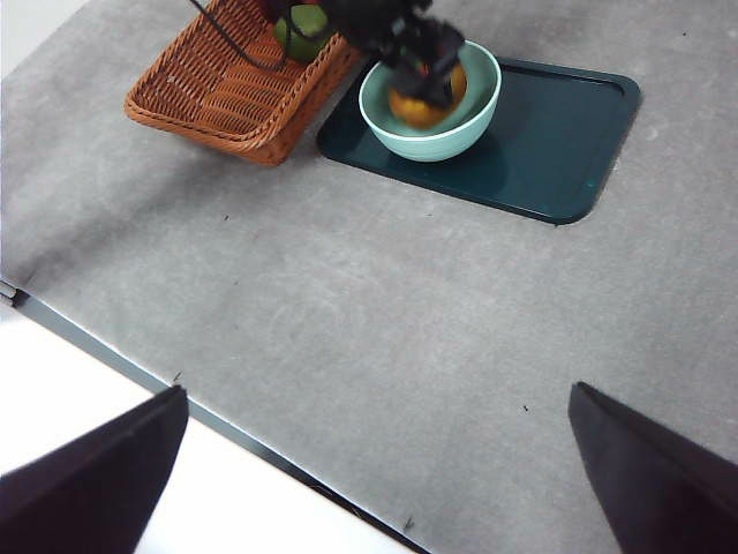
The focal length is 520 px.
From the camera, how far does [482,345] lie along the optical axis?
1.239ft

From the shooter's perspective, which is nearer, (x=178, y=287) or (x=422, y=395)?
(x=422, y=395)

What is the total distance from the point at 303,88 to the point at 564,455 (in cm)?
36.6

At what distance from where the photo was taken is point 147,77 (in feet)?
1.745

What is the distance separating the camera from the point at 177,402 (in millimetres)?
118

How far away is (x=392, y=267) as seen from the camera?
42.8cm

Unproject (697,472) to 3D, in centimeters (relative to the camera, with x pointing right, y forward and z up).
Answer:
(5.0, 8.1, -3.1)

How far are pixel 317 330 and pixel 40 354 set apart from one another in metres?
0.261

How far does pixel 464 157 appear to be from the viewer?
463 millimetres

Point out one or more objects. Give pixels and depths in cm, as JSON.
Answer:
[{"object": "bowl", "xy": [444, 141], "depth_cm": 41.5}, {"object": "fruit", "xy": [421, 111], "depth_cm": 43.6}, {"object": "plate", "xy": [542, 143], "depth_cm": 45.0}]

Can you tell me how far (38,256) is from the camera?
1.736 ft

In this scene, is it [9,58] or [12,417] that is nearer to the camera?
[12,417]

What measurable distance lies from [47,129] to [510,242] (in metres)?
0.573

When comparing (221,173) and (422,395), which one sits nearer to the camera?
(422,395)

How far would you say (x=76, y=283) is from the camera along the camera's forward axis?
0.499 m

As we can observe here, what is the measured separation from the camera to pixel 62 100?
658 millimetres

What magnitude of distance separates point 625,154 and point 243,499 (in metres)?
0.397

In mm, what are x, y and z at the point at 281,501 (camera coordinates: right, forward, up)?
(-66, 357, -155)
